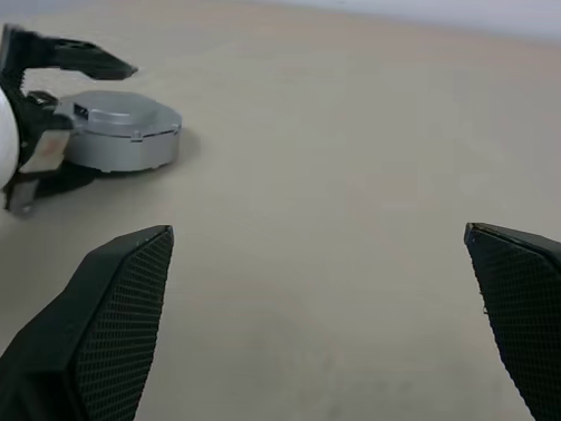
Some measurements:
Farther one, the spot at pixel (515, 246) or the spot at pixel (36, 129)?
spot at pixel (36, 129)

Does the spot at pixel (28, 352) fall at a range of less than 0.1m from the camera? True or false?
true

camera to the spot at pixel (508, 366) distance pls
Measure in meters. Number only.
0.087

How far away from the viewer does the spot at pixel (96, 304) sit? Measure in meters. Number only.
0.066

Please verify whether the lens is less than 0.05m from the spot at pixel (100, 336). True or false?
false

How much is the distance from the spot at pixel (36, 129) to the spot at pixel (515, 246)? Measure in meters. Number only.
0.218

